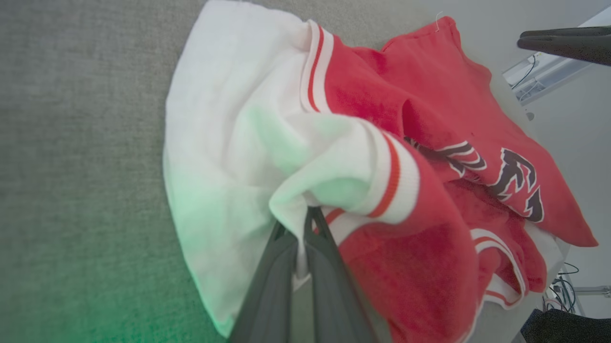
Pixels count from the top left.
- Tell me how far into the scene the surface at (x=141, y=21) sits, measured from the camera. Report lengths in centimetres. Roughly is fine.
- 10 cm.
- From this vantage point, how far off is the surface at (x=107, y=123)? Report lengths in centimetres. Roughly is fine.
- 8 cm.
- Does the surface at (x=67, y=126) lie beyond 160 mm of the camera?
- No.
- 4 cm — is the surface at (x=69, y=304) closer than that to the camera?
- No.
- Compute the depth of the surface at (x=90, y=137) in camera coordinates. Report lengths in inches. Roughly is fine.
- 3 in.
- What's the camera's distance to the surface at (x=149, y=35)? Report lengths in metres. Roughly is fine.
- 0.10 m.
